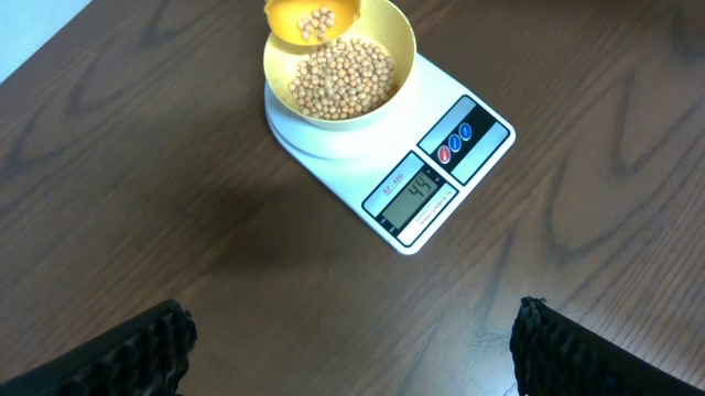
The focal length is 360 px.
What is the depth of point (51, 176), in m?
0.370
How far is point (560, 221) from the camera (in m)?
0.309
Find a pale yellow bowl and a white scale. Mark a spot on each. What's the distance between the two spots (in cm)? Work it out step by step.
Pale yellow bowl: at (382, 25), depth ≈ 30.3 cm
White scale: at (402, 166), depth ≈ 31.3 cm
Difference in the image plane ≈ 12.1 cm
Depth difference = 31.3 − 30.3 = 1.0 cm
Straight-line distance = √(difference in the image plane² + depth difference²) = √(12.1² + 1.0²) = 12.1 cm
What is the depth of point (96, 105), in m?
0.387
